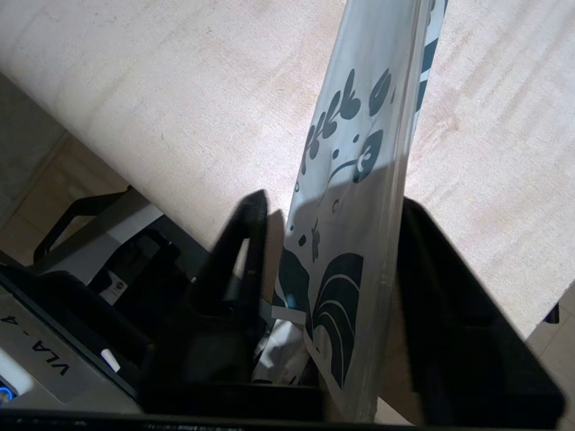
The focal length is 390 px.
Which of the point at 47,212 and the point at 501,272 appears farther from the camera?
the point at 47,212

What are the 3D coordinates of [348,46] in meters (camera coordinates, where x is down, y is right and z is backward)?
(-0.071, 0.026, -0.160)

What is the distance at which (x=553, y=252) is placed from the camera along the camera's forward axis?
0.160m

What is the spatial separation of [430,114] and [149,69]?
130 millimetres

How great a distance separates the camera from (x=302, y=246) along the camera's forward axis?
15.2 cm

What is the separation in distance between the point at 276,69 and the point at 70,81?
3.91 inches

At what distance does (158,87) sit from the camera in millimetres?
180

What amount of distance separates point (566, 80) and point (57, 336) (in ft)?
1.174

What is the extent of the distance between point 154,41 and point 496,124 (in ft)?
0.524

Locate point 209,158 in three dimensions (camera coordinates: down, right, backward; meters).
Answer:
(-0.026, -0.035, -0.176)

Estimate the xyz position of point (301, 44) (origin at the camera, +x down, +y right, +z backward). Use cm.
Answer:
(-7.8, 0.7, -17.4)

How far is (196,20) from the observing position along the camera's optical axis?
17.9 centimetres

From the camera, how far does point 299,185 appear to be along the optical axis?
0.549ft

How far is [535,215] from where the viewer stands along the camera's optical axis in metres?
0.161

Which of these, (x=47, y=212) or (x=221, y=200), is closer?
(x=221, y=200)

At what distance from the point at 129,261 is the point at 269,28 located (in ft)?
2.210

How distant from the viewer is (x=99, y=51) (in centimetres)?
18.3

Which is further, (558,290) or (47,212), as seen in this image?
(47,212)

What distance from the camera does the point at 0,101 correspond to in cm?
105.1

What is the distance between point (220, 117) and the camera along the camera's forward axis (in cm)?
17.6

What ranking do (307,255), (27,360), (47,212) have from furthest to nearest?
(47,212)
(27,360)
(307,255)

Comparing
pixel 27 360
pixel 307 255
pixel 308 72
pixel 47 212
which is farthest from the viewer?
pixel 47 212

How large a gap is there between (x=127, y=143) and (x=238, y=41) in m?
0.070
